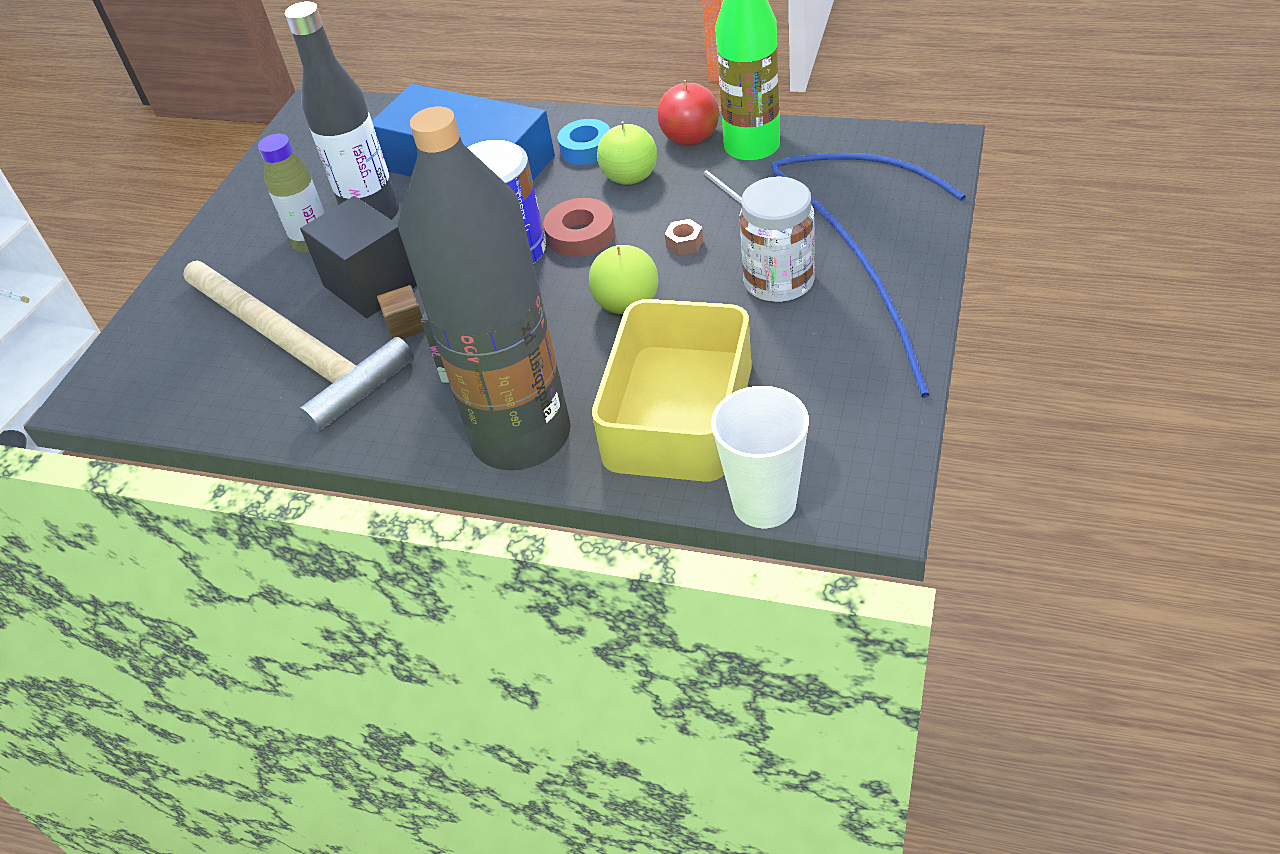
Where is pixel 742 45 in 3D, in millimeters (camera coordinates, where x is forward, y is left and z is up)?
(1139, -99, 370)

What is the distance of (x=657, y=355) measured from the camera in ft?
3.443

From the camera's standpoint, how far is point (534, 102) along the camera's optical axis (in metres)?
1.359

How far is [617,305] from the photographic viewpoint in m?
1.065

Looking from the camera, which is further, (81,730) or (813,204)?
(813,204)

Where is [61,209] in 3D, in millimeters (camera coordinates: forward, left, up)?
(2833, 1394, 524)

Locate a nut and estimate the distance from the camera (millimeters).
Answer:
(683, 237), 1135 millimeters

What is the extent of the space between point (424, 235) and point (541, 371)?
159mm

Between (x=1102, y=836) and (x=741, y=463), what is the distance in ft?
3.366

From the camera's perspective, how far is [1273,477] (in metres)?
1.906

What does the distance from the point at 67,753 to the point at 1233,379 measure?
6.210 ft

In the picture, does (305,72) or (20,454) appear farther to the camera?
(305,72)

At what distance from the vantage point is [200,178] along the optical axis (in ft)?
9.367

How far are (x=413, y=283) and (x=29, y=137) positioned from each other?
8.025 feet

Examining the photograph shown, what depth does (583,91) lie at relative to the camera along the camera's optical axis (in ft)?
9.590

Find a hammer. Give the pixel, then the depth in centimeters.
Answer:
(306,349), 107.7 centimeters

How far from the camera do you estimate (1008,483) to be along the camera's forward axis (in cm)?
195.9

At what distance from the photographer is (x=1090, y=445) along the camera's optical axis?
1993 millimetres

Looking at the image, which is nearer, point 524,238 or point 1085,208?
point 524,238
